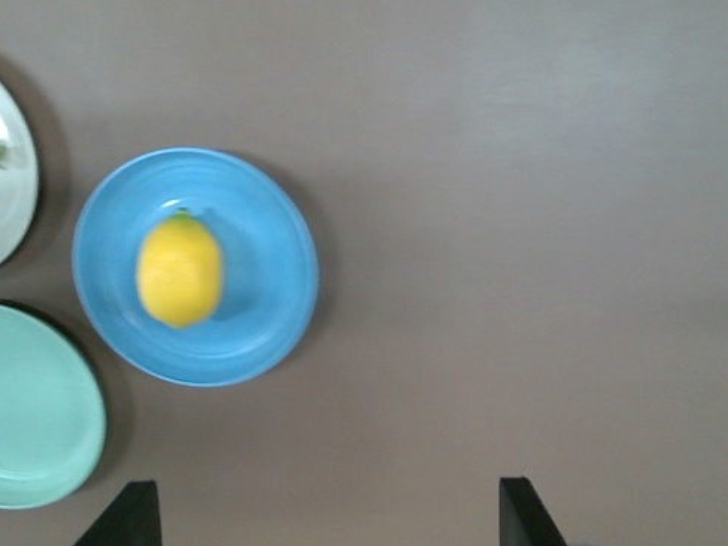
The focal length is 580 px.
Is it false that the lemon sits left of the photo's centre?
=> no
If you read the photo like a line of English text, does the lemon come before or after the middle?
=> before
